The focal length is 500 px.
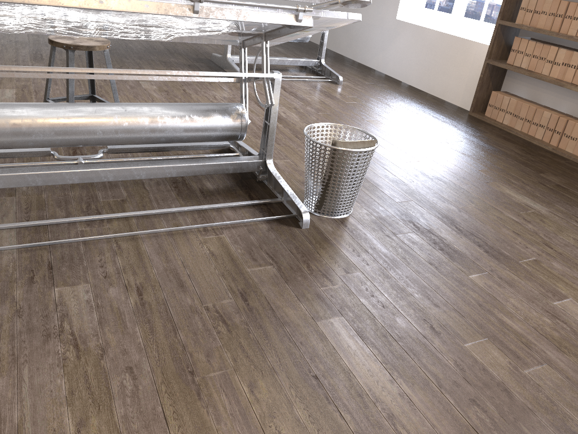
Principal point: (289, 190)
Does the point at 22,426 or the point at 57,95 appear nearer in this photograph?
the point at 22,426

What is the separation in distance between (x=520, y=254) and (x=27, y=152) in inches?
92.7

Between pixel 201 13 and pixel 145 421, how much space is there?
4.20 feet

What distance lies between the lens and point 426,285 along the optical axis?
1964mm

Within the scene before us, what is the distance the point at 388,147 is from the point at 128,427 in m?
2.58

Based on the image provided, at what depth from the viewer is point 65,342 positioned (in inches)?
56.8

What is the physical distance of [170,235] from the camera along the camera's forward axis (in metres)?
2.03

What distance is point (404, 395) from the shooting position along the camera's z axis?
144cm

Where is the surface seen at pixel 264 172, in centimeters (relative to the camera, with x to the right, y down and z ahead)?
(-13, -10, 262)

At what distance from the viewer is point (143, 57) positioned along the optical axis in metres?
4.79

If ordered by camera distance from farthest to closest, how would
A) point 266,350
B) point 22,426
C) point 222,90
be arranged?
point 222,90 → point 266,350 → point 22,426

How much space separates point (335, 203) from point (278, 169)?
0.58 meters

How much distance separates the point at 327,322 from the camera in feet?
5.49

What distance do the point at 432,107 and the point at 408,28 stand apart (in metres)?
1.21

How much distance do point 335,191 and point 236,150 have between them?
2.53ft

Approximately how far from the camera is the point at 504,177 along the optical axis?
126 inches

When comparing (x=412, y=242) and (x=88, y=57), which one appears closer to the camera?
(x=412, y=242)

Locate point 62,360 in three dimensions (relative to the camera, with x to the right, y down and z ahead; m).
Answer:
(-0.63, 0.47, 1.38)

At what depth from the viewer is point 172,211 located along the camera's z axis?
2182mm

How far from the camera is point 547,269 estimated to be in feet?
7.23

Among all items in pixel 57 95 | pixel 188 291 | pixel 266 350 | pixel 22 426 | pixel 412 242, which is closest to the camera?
pixel 22 426

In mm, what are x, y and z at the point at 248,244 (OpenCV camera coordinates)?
(-165, 222, 2049)

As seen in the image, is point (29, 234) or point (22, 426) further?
point (29, 234)
